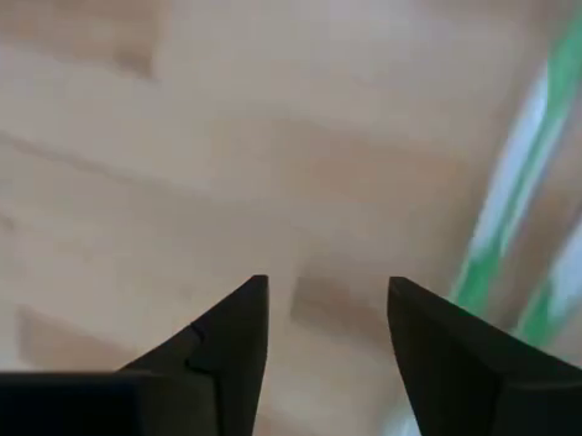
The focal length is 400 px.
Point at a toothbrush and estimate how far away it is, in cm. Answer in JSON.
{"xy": [535, 135], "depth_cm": 13.6}
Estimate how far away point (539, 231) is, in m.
0.144
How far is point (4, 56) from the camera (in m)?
0.188
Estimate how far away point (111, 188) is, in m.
0.190
